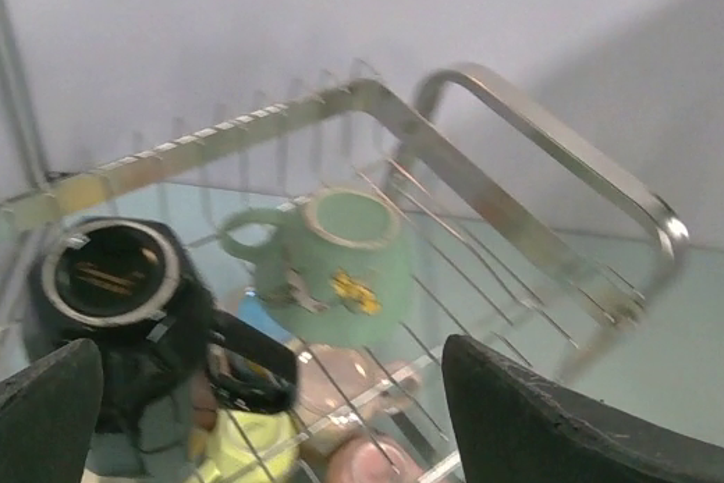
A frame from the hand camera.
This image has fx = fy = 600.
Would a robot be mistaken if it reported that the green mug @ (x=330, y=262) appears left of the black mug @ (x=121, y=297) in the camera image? Yes
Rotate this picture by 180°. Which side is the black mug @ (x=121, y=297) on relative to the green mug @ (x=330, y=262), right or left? Right
